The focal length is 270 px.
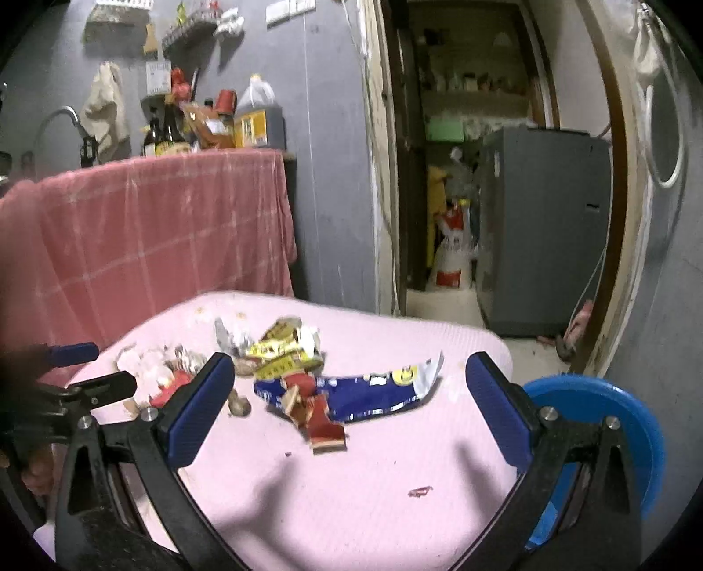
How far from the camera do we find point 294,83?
1.906 ft

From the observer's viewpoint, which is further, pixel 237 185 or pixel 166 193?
pixel 237 185

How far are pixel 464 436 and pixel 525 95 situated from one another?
2032mm

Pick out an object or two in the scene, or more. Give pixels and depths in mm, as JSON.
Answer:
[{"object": "worn wooden doorway", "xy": [382, 176], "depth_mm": 618}, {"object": "pink checked cloth", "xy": [154, 237], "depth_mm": 337}, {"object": "grey metal cabinet", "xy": [541, 229], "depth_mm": 777}]

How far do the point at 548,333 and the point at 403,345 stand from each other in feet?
3.40

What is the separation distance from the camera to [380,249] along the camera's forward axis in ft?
2.25

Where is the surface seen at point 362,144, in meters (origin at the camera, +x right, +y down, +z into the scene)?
(0.039, -0.323, 0.592)

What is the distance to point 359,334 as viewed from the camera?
0.29 meters

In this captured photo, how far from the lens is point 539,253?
0.81 meters

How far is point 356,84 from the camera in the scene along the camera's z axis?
53.6cm

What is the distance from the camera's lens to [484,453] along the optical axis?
0.419 ft

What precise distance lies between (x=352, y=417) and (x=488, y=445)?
98 millimetres

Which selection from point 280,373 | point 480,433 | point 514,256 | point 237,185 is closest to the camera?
point 480,433

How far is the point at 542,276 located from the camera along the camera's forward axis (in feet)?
2.73

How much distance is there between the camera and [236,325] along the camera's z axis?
1.023 ft

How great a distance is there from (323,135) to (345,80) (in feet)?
0.52

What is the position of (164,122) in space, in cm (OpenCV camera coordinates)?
(-53.4, -46.1, 56.0)

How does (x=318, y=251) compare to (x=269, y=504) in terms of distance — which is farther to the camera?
(x=318, y=251)
